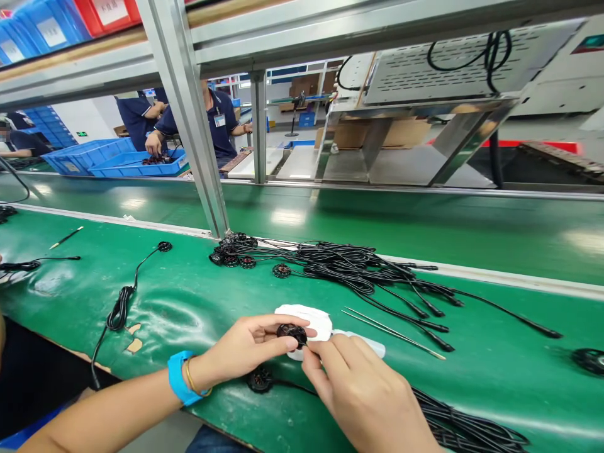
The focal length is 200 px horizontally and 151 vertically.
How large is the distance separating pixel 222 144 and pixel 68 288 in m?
1.31

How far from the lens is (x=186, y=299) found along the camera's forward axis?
356 mm

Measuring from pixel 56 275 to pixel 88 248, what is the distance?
0.393 ft

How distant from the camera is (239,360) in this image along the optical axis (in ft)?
0.76

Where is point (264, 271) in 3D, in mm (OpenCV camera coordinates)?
(-82, 135, 453)

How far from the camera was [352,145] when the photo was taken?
1261mm

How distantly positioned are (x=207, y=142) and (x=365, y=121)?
1134 mm

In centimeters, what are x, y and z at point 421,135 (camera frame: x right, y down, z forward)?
(57.4, -62.5, 132.5)

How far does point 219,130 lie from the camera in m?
1.14

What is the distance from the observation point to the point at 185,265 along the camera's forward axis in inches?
16.86

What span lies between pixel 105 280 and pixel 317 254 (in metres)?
0.51

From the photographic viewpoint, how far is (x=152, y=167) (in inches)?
33.66

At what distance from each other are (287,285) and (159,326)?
27.2cm

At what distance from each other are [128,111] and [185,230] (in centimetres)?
160.4

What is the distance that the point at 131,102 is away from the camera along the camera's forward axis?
1087mm

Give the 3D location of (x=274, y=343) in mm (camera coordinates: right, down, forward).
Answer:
(-33, 190, 248)

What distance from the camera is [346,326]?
386 millimetres

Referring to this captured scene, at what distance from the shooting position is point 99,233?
0.47m
